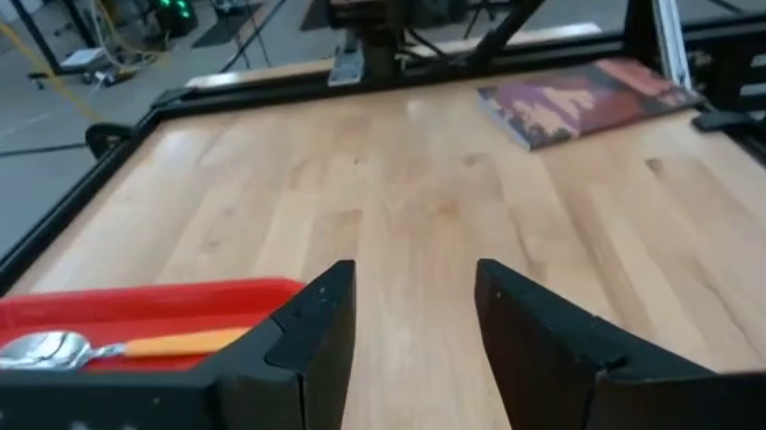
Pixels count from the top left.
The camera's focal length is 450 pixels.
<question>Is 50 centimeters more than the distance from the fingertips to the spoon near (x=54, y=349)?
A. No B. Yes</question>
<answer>B. Yes</answer>
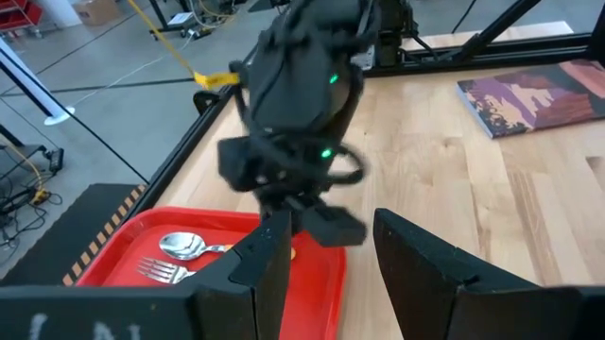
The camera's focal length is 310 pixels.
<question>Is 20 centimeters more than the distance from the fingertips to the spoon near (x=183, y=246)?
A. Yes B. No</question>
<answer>B. No</answer>
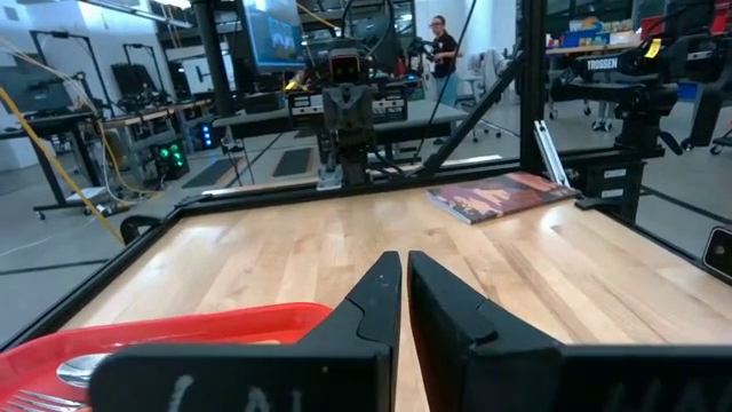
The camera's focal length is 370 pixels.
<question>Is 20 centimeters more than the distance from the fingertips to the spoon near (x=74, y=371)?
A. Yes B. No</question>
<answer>B. No</answer>
